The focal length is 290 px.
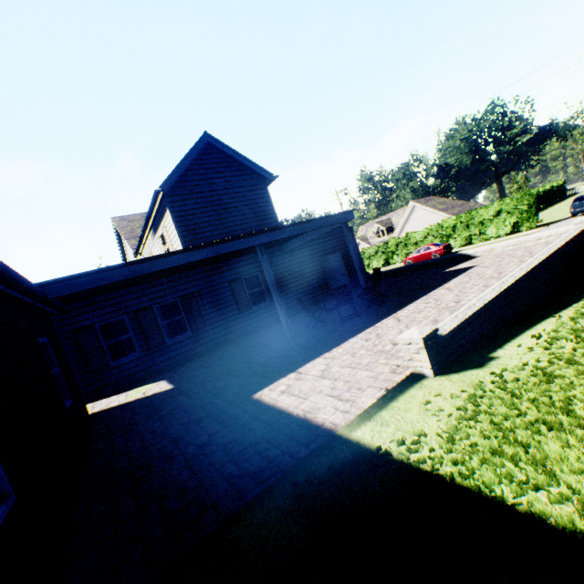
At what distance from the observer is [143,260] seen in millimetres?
7004

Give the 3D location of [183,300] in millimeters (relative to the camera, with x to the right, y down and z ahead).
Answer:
(-4536, 364, 12250)

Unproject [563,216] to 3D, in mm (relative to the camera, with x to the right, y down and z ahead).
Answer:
(26177, -7259, 28156)

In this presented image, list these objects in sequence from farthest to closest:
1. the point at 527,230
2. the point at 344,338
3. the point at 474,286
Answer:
the point at 527,230 > the point at 474,286 > the point at 344,338

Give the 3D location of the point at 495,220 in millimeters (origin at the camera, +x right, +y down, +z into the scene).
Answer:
(19262, -6796, 27703)

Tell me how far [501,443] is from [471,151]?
9683 centimetres

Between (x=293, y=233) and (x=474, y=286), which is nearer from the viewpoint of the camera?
(x=474, y=286)

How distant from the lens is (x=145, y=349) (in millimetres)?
11305

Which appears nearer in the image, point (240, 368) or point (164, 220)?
point (240, 368)

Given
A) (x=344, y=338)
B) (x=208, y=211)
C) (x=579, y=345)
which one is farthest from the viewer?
(x=208, y=211)

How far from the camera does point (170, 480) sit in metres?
3.68

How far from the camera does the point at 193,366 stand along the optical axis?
33.8 feet

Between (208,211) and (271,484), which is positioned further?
(208,211)

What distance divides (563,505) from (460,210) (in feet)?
157

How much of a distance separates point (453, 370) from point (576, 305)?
355 cm

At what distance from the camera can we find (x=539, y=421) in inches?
108

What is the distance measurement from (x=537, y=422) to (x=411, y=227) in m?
47.0

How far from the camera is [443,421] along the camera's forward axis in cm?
324

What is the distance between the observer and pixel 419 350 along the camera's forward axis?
4.33 m

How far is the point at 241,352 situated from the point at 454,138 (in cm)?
9153

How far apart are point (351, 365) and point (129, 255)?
87.0 ft

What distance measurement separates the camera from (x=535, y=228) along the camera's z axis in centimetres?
2609

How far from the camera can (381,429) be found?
3.41 metres
